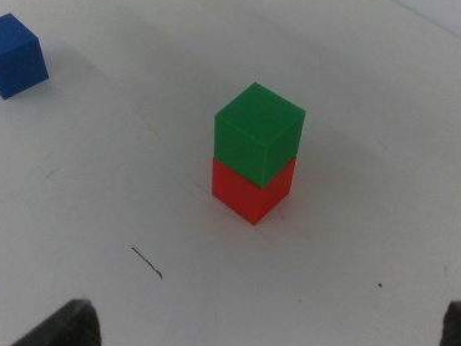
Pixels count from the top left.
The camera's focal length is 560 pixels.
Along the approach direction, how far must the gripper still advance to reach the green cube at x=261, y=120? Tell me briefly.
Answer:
Around 306 mm forward.
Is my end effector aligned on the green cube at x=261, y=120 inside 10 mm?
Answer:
no
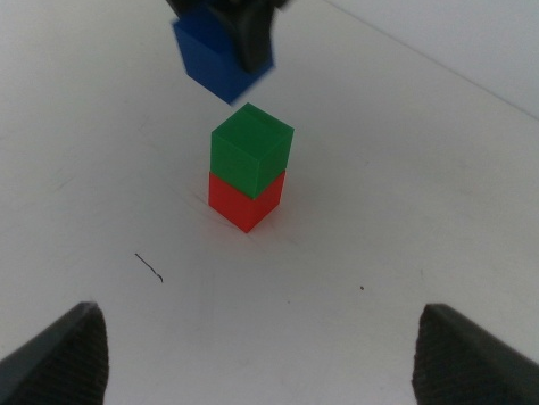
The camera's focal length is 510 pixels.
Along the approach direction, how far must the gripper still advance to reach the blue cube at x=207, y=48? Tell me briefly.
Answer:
Around 252 mm forward.
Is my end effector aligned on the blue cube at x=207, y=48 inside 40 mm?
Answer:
no
